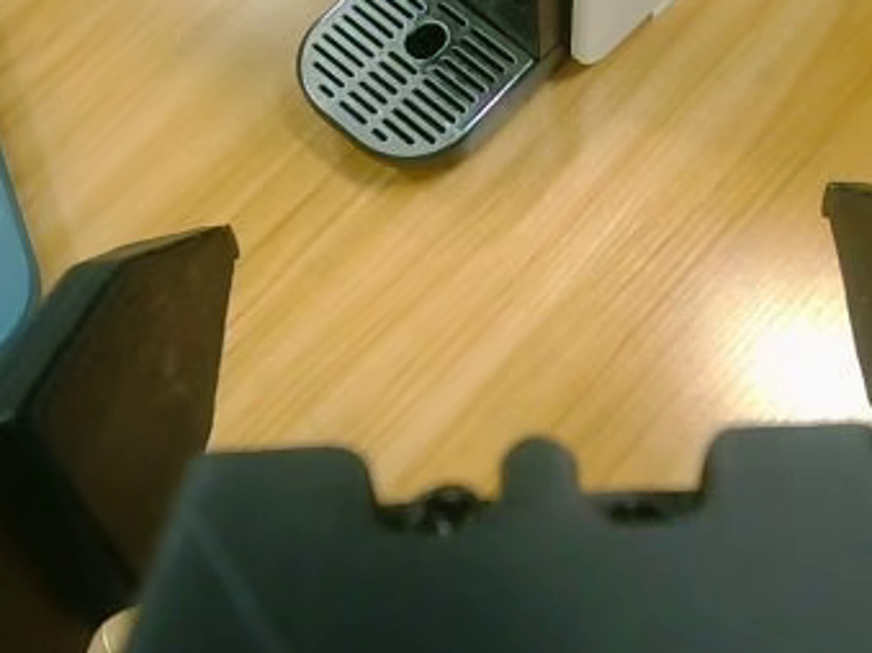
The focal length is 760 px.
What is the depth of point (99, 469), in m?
0.084
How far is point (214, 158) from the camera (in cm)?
33.3
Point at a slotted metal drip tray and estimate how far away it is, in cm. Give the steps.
Location: (402, 65)
Opposite edges: (344, 129), (463, 5)
Size in the image = √((463 - 344)² + (129 - 5)²) = 172 px
Physical size ≈ 7.4 cm
Depth = focal length × physical size / size in the image = 760 × 7.4 / 172 = 32.7 cm
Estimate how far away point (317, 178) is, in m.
0.329
